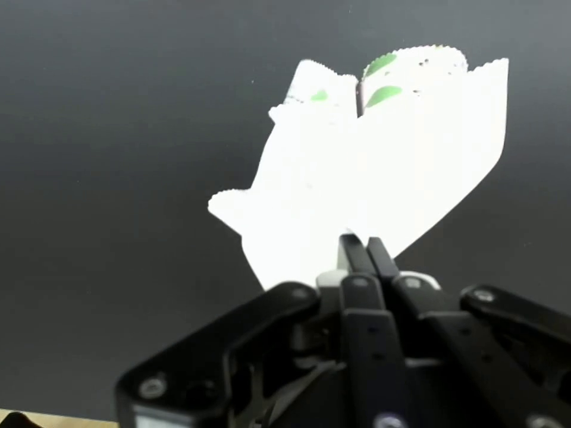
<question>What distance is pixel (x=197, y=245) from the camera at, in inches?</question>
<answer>Its depth is about 21.3 in.</answer>
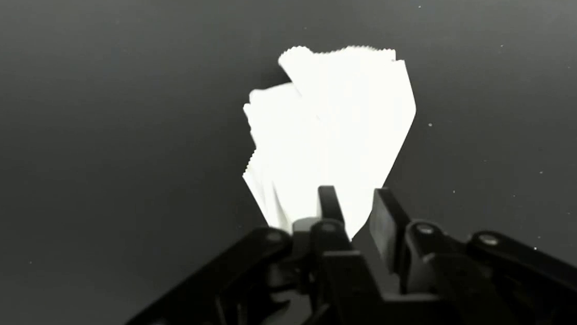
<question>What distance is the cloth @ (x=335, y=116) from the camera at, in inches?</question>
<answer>Its depth is about 9.6 in.</answer>
